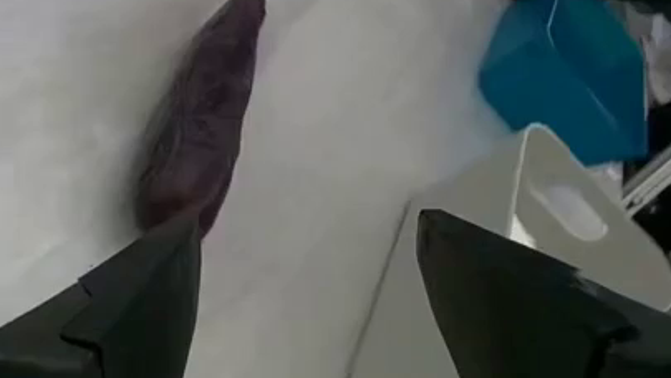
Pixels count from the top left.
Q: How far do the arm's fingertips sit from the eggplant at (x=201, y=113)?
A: 0.111 m
